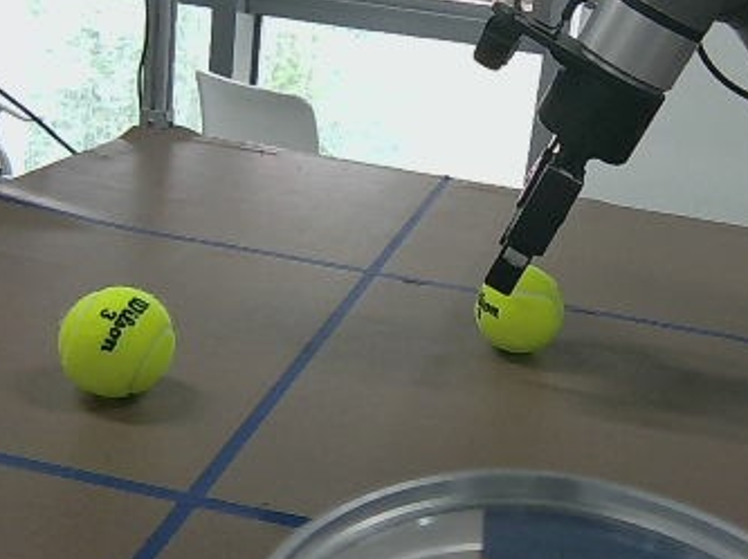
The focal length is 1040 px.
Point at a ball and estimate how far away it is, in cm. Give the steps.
Position in the image: (120, 335)
Edges: (59, 341), (174, 341)
Apparent size = 174 − 59 = 115 px
True size ≈ 6.7 cm
Depth = focal length × true size / apparent size = 1040 × 6.7 / 115 = 60.6 cm
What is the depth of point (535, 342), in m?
0.78
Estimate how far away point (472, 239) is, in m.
1.06
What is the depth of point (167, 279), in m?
0.85
